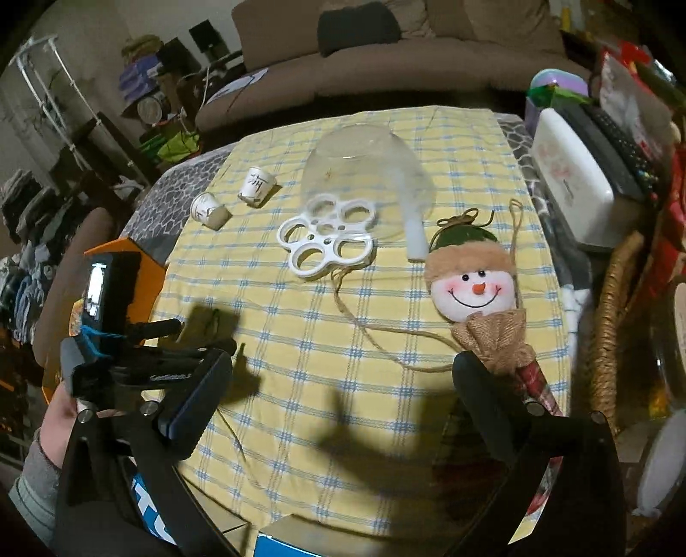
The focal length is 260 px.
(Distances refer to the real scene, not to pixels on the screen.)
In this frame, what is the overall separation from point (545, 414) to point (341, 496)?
0.176 metres

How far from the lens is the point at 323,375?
8.61 inches

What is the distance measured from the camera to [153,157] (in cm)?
130.3

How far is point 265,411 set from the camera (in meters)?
0.211

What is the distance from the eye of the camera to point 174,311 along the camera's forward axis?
305 mm

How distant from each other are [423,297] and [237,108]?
1065 millimetres

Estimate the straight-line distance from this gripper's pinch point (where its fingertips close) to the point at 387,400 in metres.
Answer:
0.097

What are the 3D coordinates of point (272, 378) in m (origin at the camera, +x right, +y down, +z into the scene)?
(-0.064, 0.095, 0.228)

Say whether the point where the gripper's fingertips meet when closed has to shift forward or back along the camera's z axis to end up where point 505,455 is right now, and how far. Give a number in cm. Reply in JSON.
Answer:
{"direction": "back", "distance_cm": 7.3}

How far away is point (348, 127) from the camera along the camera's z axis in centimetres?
26.5

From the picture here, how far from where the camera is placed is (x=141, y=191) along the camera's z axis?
42.02 inches

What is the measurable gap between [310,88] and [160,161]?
1.238 metres

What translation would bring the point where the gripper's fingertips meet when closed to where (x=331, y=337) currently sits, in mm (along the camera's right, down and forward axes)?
(-10, 18, 106)

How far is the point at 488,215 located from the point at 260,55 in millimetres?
1559

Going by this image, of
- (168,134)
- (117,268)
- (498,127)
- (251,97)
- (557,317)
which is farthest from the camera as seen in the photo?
(168,134)

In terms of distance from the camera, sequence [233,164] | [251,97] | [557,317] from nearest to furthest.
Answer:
[557,317], [233,164], [251,97]

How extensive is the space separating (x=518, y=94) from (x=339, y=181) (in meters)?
0.873

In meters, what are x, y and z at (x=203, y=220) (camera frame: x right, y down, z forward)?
(-0.200, -0.082, 0.345)

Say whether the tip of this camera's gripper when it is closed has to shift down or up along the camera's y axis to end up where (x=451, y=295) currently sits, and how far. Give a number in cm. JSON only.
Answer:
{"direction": "up", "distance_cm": 2.2}

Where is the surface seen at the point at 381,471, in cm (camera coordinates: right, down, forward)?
(3.2, 15.1, 16.4)

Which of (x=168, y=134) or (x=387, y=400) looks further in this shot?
(x=168, y=134)

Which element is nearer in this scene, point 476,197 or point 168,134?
point 476,197

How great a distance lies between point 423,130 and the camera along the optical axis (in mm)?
360

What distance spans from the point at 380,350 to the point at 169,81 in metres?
2.027

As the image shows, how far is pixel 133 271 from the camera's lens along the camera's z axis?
150mm

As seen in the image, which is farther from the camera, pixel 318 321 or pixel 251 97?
pixel 251 97

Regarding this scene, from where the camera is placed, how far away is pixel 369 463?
0.556 feet
